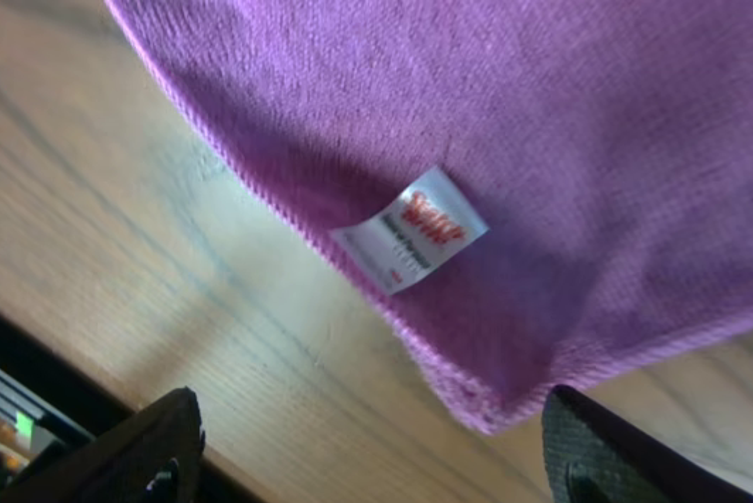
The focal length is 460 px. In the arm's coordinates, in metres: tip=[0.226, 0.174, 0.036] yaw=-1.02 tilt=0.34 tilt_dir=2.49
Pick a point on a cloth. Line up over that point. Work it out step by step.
Cloth: at (613, 118)
Spot straight below the gripper: (420, 284)
Error right in the image ≈ 0.038 m
Error up in the image ≈ 0.054 m
Image right, in the arm's axes = (cos(yaw), sin(yaw)) = (cos(-1.02), sin(-1.02)) = (0.523, -0.852)
Image up, in the arm's axes = (-sin(yaw), cos(yaw)) = (0.852, 0.523)
Move = error right × image right + error up × image up = 0.038 × (0.523, -0.852) + 0.054 × (0.852, 0.523) = (0.066, -0.004) m
Goal = tip + move = (0.226, 0.174) + (0.066, -0.004) = (0.292, 0.170) m
Distance to move = √(0.066² + (-0.004)²) = 0.066 m
Lined up before the move (within 0.02 m)? 0.066 ≥ 0.02, so no
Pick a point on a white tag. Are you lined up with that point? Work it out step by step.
White tag: at (402, 242)
Spot straight below the gripper: (420, 284)
Error right in the image ≈ -0.003 m
Error up in the image ≈ 0.022 m
Image right, in the arm's axes = (cos(yaw), sin(yaw)) = (cos(-1.02), sin(-1.02)) = (0.523, -0.852)
Image up, in the arm's axes = (-sin(yaw), cos(yaw)) = (0.852, 0.523)
Move = error right × image right + error up × image up = -0.003 × (0.523, -0.852) + 0.022 × (0.852, 0.523) = (0.017, 0.014) m
Goal = tip + move = (0.226, 0.174) + (0.017, 0.014) = (0.243, 0.188) m
Distance to move = √(0.017² + 0.014²) = 0.022 m
Lined up (within 0.02 m)? 0.022 ≥ 0.02, so no
